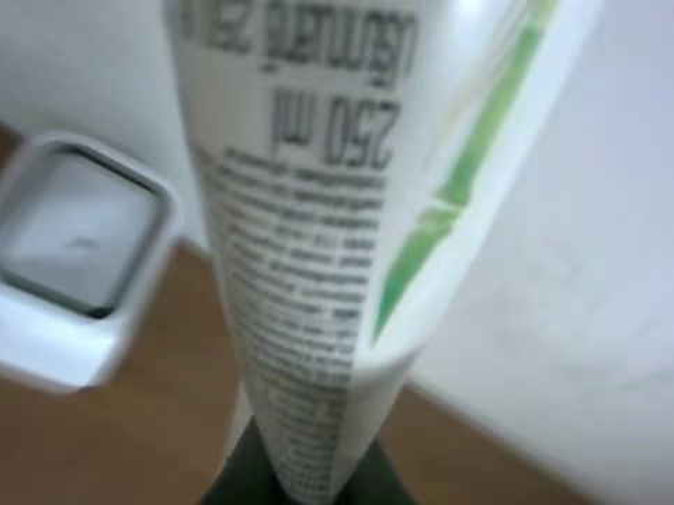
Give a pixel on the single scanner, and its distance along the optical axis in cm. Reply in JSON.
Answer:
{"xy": [54, 281], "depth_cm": 23.9}

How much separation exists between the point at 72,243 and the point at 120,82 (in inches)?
4.12

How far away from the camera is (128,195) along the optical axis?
0.266 m

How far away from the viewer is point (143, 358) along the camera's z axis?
314mm

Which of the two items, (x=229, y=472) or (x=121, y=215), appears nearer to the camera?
(x=229, y=472)

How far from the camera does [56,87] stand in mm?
286

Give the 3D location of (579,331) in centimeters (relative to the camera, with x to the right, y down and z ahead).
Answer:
(18.0, 5.9, 34.9)

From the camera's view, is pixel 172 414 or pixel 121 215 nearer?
pixel 121 215

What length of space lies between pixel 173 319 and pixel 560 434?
15.87 inches

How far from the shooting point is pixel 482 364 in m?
0.413

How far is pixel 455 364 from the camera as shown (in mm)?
424

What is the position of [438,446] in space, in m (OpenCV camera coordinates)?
(0.097, 0.187, 0.444)

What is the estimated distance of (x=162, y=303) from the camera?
0.339 m

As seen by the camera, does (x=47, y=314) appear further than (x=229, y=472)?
Yes

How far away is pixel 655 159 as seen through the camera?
22.9 centimetres

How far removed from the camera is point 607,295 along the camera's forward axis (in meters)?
0.312

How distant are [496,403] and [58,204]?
42.2cm

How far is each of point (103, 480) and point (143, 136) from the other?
22.1 centimetres
